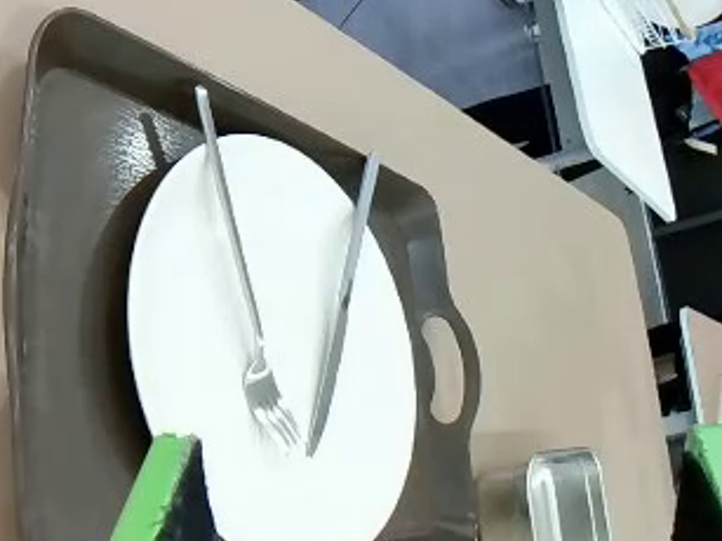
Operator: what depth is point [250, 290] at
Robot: roughly 471 mm
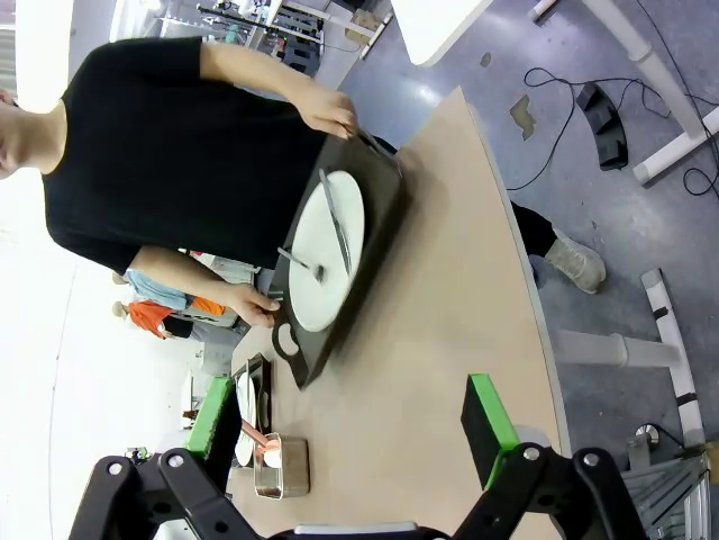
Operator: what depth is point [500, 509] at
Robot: roughly 75 mm
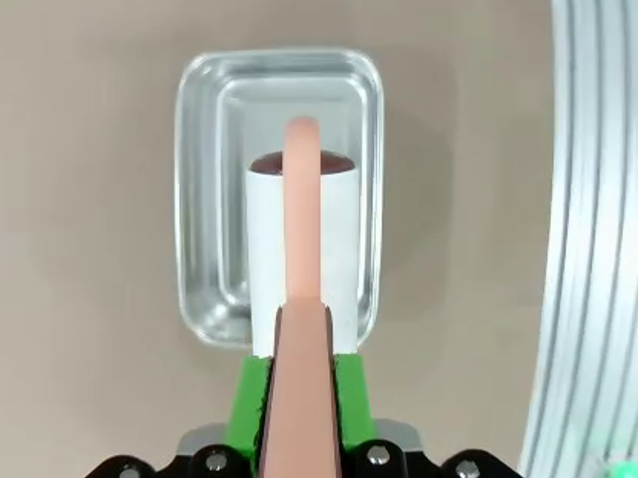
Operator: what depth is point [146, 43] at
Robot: roughly 384 mm
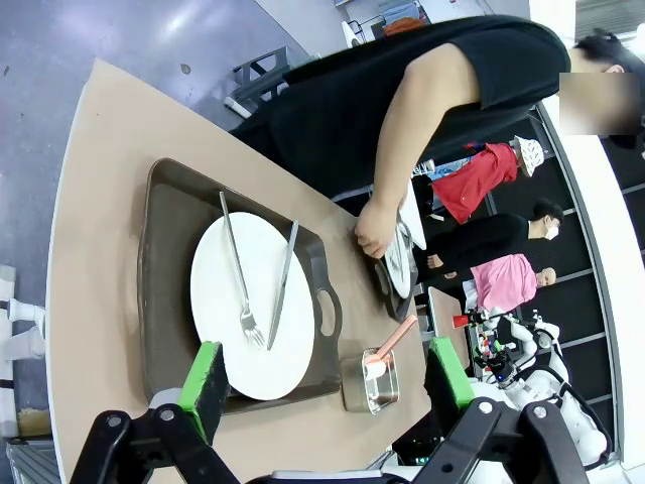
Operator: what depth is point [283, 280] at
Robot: roughly 546 mm
